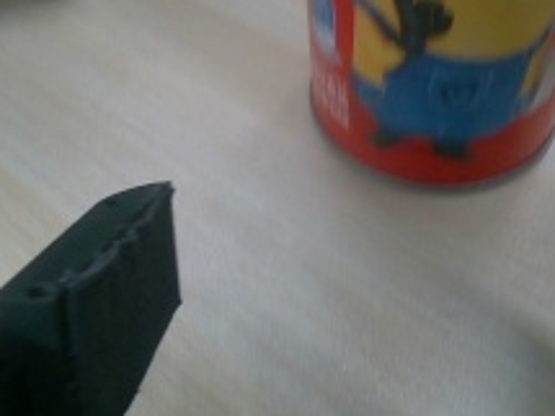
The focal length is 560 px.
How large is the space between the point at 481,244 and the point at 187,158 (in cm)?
8.0

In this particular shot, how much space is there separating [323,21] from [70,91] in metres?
0.089

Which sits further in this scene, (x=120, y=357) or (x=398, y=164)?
(x=398, y=164)

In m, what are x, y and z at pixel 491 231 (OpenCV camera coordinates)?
(0.053, 0.006, 0.133)

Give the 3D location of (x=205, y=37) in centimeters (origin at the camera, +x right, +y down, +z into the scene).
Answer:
(-2.3, -5.5, 18.0)

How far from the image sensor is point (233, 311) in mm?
130

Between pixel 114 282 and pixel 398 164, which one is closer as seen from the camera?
pixel 114 282

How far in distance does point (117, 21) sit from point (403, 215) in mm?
117

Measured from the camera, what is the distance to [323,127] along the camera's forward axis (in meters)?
0.155

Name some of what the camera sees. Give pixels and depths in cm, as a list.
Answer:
- can (468, 3): 9.3 cm

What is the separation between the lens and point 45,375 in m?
0.068

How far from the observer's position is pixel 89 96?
0.559 ft

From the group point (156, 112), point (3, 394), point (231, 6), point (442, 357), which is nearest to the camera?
point (3, 394)

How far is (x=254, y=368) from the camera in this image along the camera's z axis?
123 mm

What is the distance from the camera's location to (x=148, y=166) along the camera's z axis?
154 millimetres

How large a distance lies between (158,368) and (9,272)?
0.149 feet

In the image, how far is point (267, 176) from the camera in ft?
0.488

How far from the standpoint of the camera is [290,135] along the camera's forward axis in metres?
0.155
